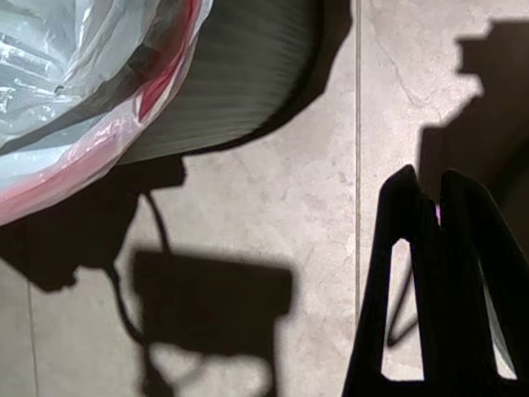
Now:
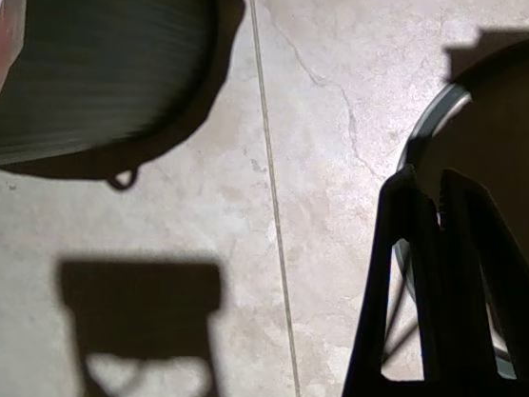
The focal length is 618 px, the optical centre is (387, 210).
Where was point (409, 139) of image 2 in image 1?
[500, 170]
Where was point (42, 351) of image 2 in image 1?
[107, 334]
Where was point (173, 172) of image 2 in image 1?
[259, 175]
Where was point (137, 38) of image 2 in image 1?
[262, 53]
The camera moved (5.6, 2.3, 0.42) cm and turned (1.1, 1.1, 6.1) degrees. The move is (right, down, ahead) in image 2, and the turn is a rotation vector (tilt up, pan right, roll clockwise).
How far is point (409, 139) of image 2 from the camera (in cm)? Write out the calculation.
Match in image 1: (500, 170)
Lens distortion: small
Without the rotation = (500, 170) rotated by (-1.1, -1.1, -6.1) degrees = (483, 171)
Parallax in x = 483 - 409 = 74 px
Pixels from centre = 483 - 387 = 96 px
Depth = (focal length · move right - pixels from centre · move ahead) / parallax = (618 · 5.6 - 96 · 0.42) / 74 = (3460.8 - 40.32) / 74 = 3420.48 / 74 = 46.2 cm
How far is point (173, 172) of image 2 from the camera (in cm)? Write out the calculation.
Match in image 1: (259, 175)
Lens distortion: small
Without the rotation = (259, 175) rotated by (-1.1, -1.1, -6.1) degrees = (244, 201)
Parallax in x = 244 - 173 = 71 px
Pixels from centre = 244 - 387 = -143 px
Depth = (focal length · move right - pixels from centre · move ahead) / parallax = (618 · 5.6 - (-143) · 0.42) / 71 = (3460.8 - (-60.06)) / 71 = 3520.86 / 71 = 49.6 cm
